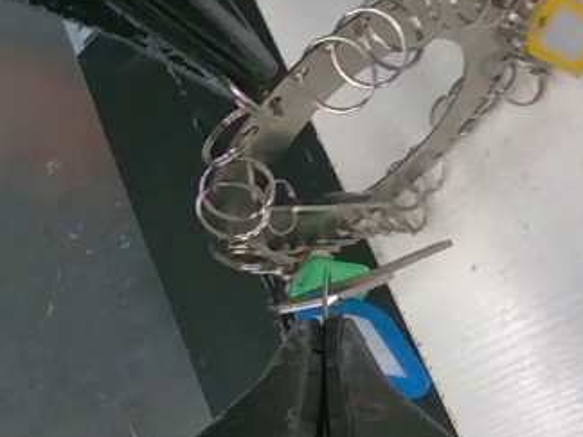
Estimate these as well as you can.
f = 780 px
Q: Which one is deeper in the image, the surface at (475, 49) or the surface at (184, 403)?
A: The surface at (184, 403) is farther.
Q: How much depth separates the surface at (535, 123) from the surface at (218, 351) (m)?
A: 0.094 m behind.
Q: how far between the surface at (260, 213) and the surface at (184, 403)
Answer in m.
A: Roughly 0.200 m in a straight line.
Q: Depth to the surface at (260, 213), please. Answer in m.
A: 0.258 m.
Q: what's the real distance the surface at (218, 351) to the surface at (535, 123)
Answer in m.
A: My estimate is 0.200 m.
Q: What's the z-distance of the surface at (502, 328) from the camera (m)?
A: 0.322 m.
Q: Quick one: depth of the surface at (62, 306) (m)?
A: The camera is 0.484 m from the surface at (62, 306).
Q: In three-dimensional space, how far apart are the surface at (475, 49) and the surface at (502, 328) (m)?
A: Around 0.125 m, point to point.
